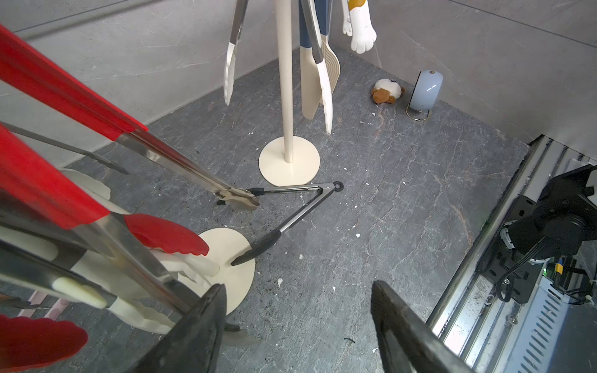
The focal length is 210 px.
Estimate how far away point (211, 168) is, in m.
0.47
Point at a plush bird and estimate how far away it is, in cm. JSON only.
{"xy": [386, 91], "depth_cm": 56.6}
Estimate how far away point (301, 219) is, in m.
0.40
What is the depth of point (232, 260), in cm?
36.6
